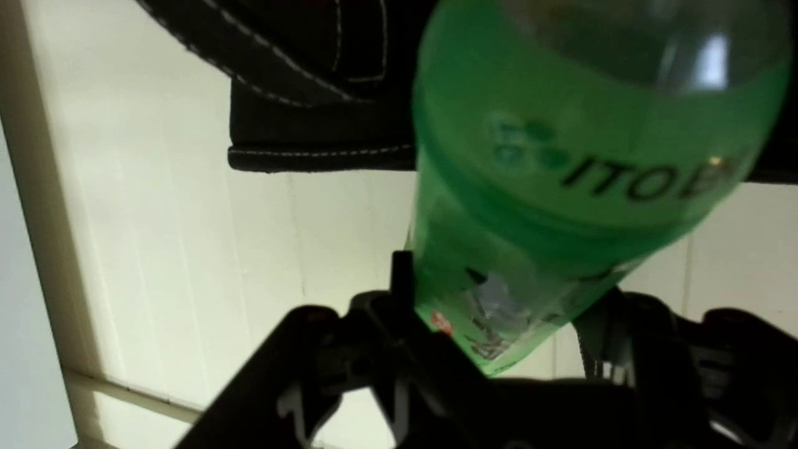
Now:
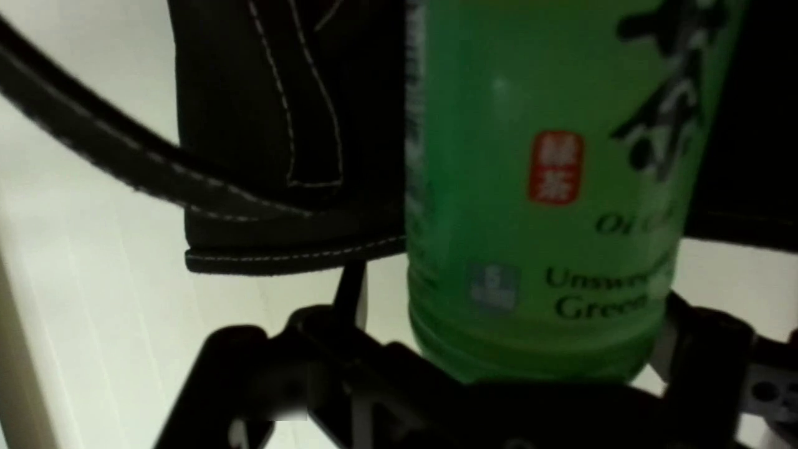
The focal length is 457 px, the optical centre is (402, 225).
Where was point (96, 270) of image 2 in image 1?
[140, 181]
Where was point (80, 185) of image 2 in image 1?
[131, 96]
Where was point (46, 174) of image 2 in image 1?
[100, 82]
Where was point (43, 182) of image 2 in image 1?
[97, 89]
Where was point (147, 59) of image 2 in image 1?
out of view
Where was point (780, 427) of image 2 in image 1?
on the gripper
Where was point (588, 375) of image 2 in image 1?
moved
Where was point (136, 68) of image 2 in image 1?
out of view
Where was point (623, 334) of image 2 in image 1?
moved
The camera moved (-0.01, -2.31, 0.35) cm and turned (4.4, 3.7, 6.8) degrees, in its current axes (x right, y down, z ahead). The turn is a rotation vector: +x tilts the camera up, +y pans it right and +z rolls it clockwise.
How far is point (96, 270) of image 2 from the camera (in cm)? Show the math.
Same point in image 1: (140, 181)
Lens distortion: small
Without the rotation = (140, 181) rotated by (-4.4, -3.7, -6.8) degrees = (98, 249)
Shift in y = 249 − 270 = -21 px
Pixels from centre = 249 − 225 = 24 px
Depth = (focal length × move down − pixels from centre × move ahead) / shift = (457 × (-2.31) − 24 × 0.35) / (-21) = (-1055.67 − 8.4) / (-21) = -1064.07 / (-21) = 50.7 cm
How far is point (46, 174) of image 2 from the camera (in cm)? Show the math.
Same point in image 1: (100, 82)
Lens distortion: small
Without the rotation = (100, 82) rotated by (-4.4, -3.7, -6.8) degrees = (48, 153)
Shift in y = 153 − 174 = -21 px
Pixels from centre = 153 − 225 = -72 px
Depth = (focal length × move down − pixels from centre × move ahead) / shift = (457 × (-2.31) − (-72) × 0.35) / (-21) = (-1055.67 − (-25.2)) / (-21) = -1030.47 / (-21) = 49.1 cm
